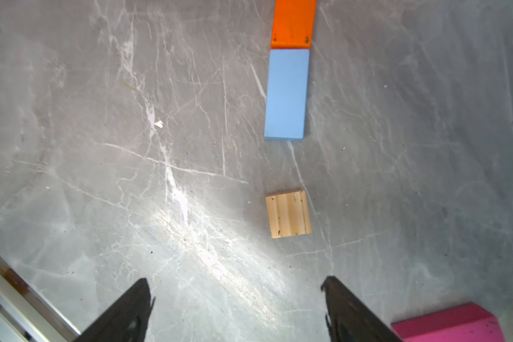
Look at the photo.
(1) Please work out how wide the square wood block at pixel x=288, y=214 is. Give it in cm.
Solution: Approximately 2.9 cm.
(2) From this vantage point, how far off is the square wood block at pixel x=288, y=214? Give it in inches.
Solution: It's roughly 5.9 in from the lens.
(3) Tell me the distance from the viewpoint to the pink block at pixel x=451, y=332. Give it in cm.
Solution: Roughly 13.9 cm from the viewpoint.
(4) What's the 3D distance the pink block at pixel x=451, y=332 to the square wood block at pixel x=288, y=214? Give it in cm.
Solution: It comes to 13.4 cm.
